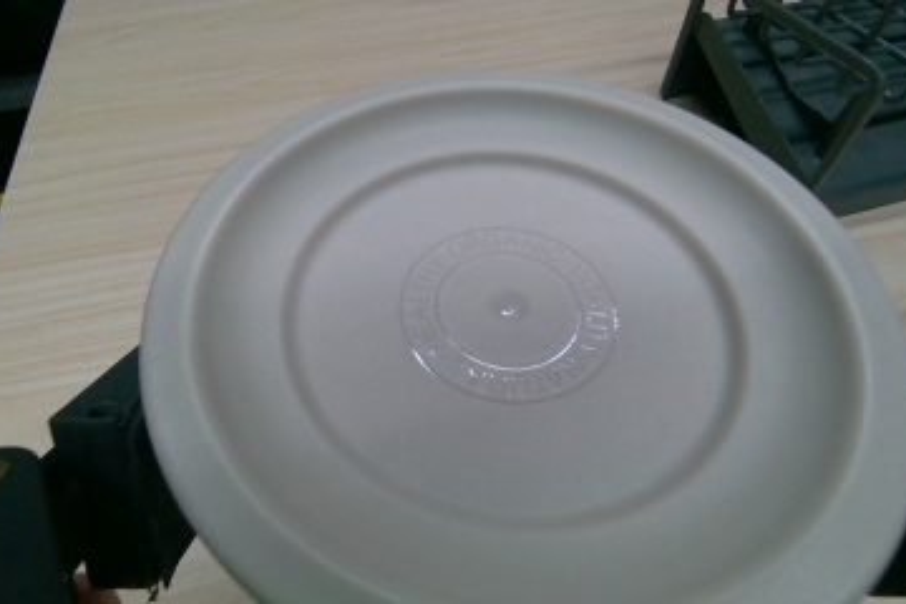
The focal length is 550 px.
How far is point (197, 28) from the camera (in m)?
0.306
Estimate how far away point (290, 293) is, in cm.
8.0
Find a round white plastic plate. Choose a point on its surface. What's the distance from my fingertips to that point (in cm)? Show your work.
Where the fingertips would meet: pixel (477, 338), depth ~ 11.4 cm
Round white plastic plate: pixel (529, 383), depth ~ 7.6 cm
Forward = object depth - fingertip depth = 7.6 - 11.4 = -3.8 cm
Right of the fingertips ~ 0.4 cm
Down from the fingertips ~ 0.4 cm
Straight-line distance = sqrt(forward**2 + right**2 + down**2) = sqrt((-3.8)**2 + 0.4**2 + 0.4**2) = 3.8 cm
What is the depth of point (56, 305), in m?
0.187
